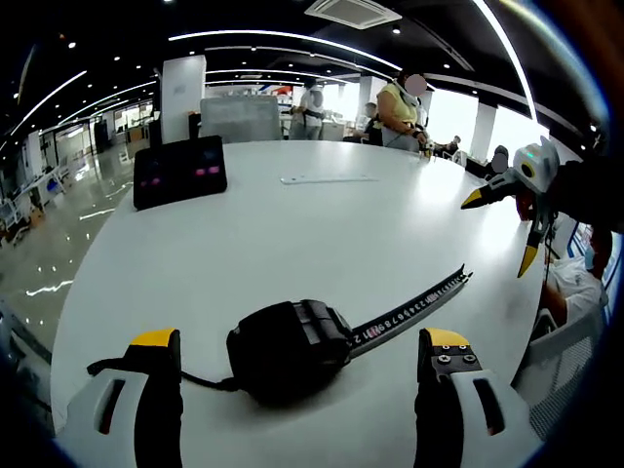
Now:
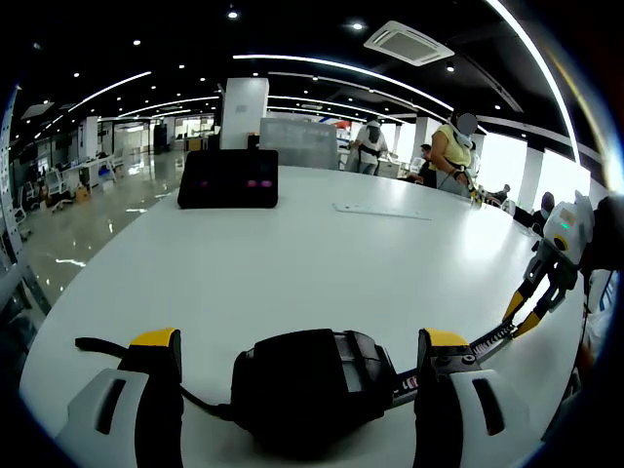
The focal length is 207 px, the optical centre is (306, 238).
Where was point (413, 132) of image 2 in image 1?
[357, 90]
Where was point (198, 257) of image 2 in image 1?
[167, 257]
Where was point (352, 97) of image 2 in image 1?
[293, 62]
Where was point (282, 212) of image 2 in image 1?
[234, 194]
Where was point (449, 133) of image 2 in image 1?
[396, 93]
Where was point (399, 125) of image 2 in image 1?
[342, 85]
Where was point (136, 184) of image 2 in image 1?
[85, 189]
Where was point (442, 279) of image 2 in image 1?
[393, 238]
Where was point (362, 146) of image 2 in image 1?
[306, 111]
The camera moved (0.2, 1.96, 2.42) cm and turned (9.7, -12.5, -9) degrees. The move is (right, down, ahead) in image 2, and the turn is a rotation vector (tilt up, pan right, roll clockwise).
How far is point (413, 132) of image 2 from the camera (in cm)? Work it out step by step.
Same point in image 1: (357, 90)
Lens distortion: too large to triangulate
Depth ≈ 508.5 cm
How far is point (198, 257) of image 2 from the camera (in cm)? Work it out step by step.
Same point in image 1: (167, 257)
Lens distortion: too large to triangulate
Depth ≈ 26.7 cm
